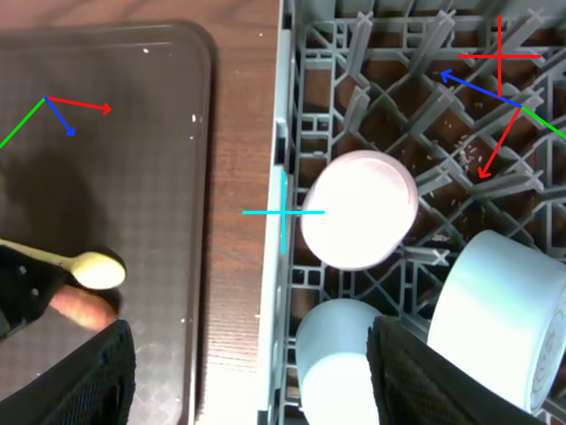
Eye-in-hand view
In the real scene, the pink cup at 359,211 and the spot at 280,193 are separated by 5.9 centimeters, point to point.
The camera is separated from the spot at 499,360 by 21.6 centimeters.
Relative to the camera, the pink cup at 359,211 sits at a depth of 21.6 centimeters.
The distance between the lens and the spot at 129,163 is 36.2 centimeters.
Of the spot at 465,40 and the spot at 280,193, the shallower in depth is the spot at 280,193.
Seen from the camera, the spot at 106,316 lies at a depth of 34.2 centimeters.
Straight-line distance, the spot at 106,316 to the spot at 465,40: 40.2 centimeters.
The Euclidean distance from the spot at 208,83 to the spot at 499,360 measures 31.0 centimeters.
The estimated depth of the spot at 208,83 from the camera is 35.9 centimeters.
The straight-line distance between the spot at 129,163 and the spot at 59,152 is 7.8 centimeters.
